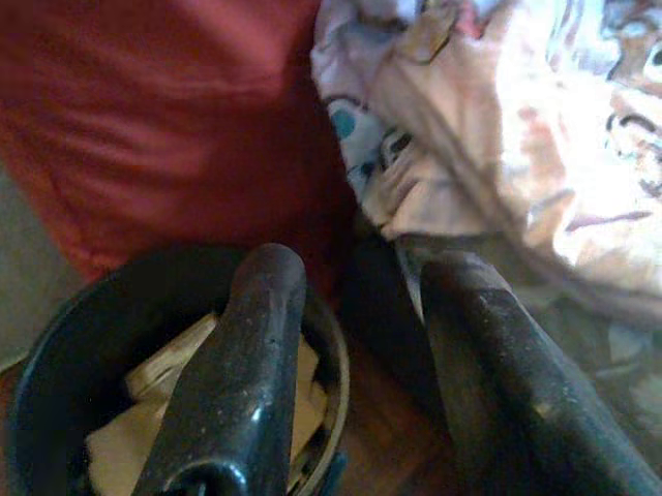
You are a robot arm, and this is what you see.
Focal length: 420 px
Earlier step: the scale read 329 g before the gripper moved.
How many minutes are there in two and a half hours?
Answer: There are 150 minutes in two and a half hours.
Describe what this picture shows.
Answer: A gripper's dark fingers reach down near a round dark container holding pale tan pieces, with red fabric and a colourful printed cloth behind.
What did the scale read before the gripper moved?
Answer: The scale read 329 g.
which one closer to camera, the spot at (618, 224) or the spot at (241, 110)?
Answer: the spot at (618, 224)
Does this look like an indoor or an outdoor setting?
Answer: It looks like an indoor setting.
Looking at this photo, is the spot at (622, 29) farther from the camera than the dark waste bin at pixel (52, 351)?
Answer: yes
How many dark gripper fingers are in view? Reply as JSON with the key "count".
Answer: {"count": 2}
For this image, determine the depth of the spot at (168, 85).
Answer: around 33.1 cm
